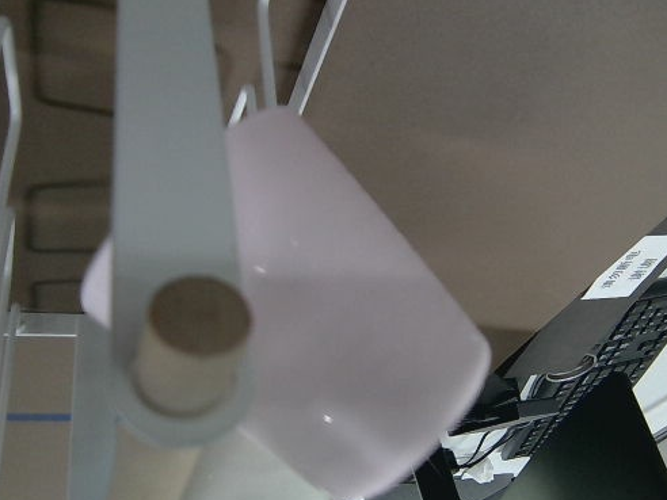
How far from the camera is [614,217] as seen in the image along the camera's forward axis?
0.374 metres

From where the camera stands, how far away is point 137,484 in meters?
0.100

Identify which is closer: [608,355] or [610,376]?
[610,376]

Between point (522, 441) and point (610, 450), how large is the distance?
17.91 inches

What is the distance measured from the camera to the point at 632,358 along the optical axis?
75.8 cm

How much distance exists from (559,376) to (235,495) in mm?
575

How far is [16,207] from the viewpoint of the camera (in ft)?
0.912

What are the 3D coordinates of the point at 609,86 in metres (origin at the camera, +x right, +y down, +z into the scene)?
(0.129, -0.077, 0.292)

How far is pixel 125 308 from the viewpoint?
0.295 ft

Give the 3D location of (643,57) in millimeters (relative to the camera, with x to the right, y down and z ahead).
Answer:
(140, -87, 282)

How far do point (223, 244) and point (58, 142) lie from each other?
0.187 meters

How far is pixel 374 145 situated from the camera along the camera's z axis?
0.956 feet

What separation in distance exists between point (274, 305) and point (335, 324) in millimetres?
14

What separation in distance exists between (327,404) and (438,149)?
0.191 meters

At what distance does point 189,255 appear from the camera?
0.317 feet

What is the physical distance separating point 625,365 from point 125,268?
797 millimetres

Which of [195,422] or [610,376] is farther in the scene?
[610,376]

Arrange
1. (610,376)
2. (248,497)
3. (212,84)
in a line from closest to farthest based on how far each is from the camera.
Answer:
(212,84)
(248,497)
(610,376)

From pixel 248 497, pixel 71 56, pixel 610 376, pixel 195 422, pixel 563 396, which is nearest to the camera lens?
pixel 195 422

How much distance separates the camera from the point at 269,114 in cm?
14.8

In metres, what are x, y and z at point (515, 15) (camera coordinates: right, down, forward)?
(0.073, -0.094, 0.253)

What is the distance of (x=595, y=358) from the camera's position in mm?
668

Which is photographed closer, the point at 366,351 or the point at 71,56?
the point at 366,351
